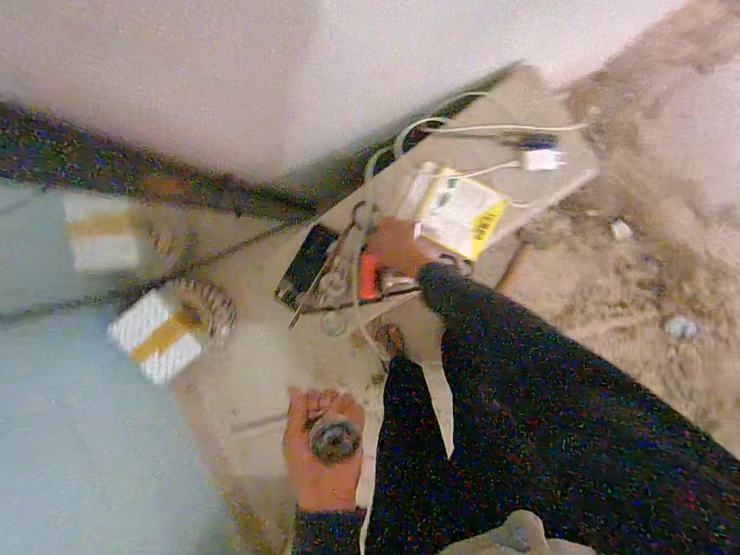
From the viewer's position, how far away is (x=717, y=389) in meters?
1.092

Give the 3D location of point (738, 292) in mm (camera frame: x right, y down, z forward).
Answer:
(1110, 45, 1030)

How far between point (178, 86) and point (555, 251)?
1113mm

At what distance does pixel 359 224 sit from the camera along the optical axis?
0.668 meters

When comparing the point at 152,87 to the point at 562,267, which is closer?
the point at 152,87

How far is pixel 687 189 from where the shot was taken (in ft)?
3.524

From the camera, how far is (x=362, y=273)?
0.672m

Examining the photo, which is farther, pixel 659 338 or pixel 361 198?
pixel 659 338

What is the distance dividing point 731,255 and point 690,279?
0.192m

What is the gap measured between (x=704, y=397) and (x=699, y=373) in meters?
0.089

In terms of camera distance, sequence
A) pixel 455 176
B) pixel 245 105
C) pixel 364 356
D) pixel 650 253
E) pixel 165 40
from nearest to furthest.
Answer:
pixel 165 40, pixel 245 105, pixel 455 176, pixel 364 356, pixel 650 253

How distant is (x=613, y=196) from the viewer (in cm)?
112.7

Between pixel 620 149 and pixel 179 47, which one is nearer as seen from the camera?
pixel 179 47

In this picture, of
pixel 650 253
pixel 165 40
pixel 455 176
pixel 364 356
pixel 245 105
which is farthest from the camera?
pixel 650 253

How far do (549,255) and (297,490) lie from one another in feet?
3.538

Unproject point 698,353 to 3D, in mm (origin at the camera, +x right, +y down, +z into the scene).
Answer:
(1039, 241, 1082)

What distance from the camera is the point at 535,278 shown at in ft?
3.819

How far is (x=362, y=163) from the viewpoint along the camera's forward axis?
67.3 cm

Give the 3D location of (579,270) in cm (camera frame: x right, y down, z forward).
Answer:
(69.6, -2.4, 113.3)

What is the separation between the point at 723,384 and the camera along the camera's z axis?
3.513 ft

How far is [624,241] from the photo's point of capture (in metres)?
1.069

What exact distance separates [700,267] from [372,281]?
1.053 m

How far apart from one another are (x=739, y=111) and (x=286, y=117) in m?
1.428
